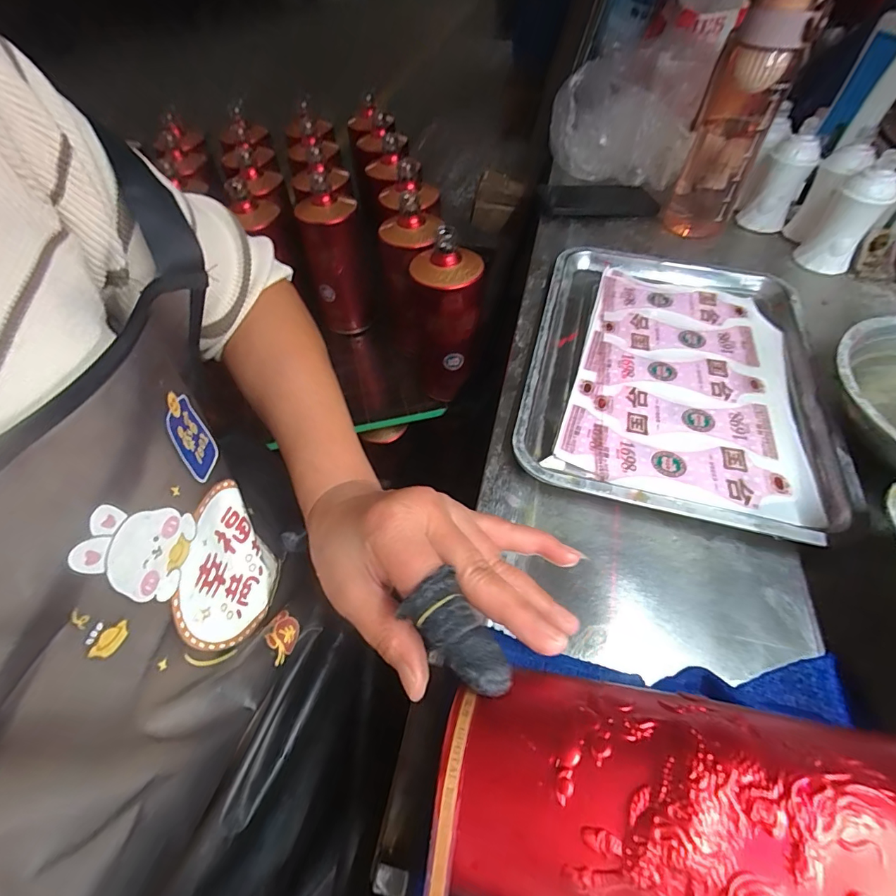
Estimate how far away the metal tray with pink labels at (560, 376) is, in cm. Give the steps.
Edges: (515, 420), (864, 500)
Actual size ≈ 33.7 cm
Apparent size = √((864 − 515)² + (500 − 420)²) = 358 px
Focal length ≈ 450 px
Distance = focal length × actual size / apparent size = 450 × 33.7 / 358 = 42.4 cm
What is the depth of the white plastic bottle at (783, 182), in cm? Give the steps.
Edges: (816, 117), (753, 232)
Actual size ≈ 16.9 cm
Apparent size = √((816 − 753)² + (232 − 117)²) = 131 px
Distance = focal length × actual size / apparent size = 450 × 16.9 / 131 = 58.1 cm
